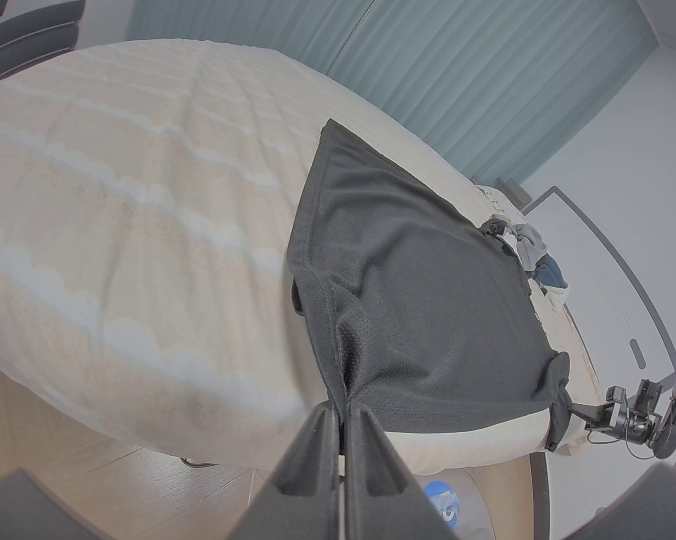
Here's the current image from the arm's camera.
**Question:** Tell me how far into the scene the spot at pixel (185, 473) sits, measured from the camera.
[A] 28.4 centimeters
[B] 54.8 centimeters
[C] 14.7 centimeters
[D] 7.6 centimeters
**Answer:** [A] 28.4 centimeters

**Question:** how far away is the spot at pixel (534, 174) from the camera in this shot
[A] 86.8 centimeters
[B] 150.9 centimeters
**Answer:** [B] 150.9 centimeters

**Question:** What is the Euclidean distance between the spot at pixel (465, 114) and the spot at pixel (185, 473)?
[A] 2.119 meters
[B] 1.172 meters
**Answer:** [A] 2.119 meters

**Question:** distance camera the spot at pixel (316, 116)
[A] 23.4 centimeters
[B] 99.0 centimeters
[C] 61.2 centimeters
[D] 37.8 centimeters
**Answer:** [D] 37.8 centimeters

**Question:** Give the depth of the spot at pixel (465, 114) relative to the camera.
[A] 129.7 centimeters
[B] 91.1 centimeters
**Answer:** [A] 129.7 centimeters

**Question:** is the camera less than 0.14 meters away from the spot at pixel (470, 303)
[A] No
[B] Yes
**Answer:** [A] No

